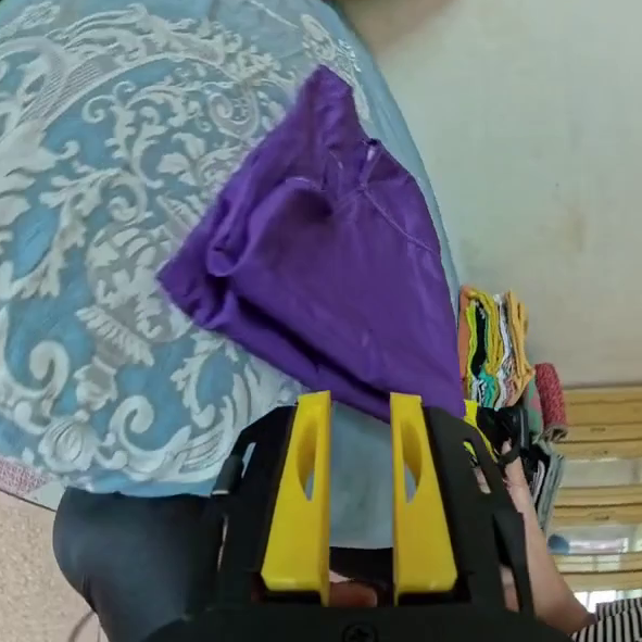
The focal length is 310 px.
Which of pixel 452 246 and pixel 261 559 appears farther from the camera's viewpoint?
pixel 452 246

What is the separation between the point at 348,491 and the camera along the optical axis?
0.286 metres

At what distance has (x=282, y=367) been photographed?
0.769 feet

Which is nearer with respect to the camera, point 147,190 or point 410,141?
point 147,190

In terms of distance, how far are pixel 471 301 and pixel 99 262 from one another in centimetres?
124.0

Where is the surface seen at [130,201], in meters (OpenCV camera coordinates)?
(-0.116, -0.080, 0.168)

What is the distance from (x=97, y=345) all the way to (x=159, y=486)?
8.7cm

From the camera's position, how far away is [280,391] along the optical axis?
24.1 centimetres

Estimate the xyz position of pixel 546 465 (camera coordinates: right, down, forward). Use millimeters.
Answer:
(931, 539, 928)

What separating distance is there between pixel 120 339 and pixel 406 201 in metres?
0.470

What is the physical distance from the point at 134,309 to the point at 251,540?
0.144 meters

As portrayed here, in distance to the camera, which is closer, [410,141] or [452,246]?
[410,141]

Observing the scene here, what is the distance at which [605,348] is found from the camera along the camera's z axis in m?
1.256

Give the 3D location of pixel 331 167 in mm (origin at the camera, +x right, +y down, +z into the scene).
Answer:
(9, -191, 365)

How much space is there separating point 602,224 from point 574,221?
0.124m

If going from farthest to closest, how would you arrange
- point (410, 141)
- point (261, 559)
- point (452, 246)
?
point (452, 246), point (410, 141), point (261, 559)

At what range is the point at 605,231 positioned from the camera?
0.863 m

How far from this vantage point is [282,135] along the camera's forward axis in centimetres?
29.4

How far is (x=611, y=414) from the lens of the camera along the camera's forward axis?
1294 millimetres

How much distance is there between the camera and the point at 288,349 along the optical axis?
234mm

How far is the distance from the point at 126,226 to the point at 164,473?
0.144 metres

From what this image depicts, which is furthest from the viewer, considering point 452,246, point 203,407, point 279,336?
point 452,246

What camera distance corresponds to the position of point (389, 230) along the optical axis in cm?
43.2
